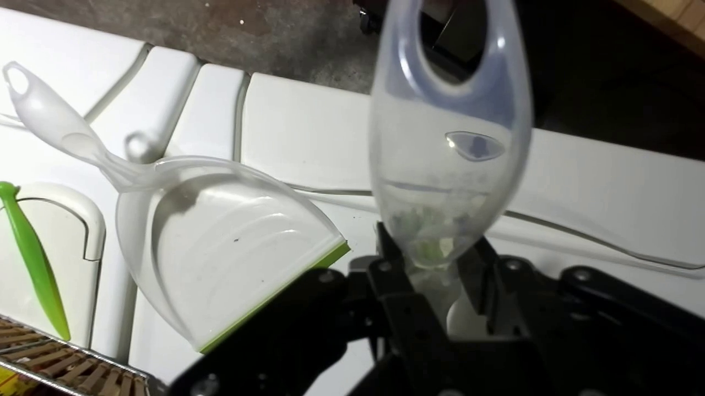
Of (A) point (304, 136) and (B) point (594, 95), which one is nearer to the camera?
(A) point (304, 136)

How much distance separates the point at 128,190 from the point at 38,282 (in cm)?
16.9

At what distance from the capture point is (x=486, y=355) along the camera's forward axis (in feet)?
0.303

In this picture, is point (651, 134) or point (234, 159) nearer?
point (234, 159)

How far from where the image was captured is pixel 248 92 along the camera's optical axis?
46.9 cm

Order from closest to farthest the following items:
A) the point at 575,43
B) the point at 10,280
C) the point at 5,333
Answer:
1. the point at 5,333
2. the point at 10,280
3. the point at 575,43

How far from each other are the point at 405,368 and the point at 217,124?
1.395 ft

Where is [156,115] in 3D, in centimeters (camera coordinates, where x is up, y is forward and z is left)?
(9.4, 44.6, 21.9)

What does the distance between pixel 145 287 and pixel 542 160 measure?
1.475ft

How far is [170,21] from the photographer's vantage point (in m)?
1.321

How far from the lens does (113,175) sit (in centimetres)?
33.8

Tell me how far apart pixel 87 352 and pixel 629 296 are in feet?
1.670

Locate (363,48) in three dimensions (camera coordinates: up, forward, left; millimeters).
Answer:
(493, 1305, -28)

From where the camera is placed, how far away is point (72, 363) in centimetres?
40.0

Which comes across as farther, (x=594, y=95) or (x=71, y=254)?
(x=594, y=95)

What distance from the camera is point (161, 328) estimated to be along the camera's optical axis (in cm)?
44.4

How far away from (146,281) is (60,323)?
10.8 centimetres

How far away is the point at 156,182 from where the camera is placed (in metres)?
0.389

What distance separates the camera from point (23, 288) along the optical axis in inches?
16.84

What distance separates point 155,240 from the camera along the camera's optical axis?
1.398ft

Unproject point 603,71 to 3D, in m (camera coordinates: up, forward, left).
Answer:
(0.375, 1.177, -0.722)

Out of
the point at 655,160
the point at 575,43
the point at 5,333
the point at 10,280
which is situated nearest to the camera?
the point at 5,333

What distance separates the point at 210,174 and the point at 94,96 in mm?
166
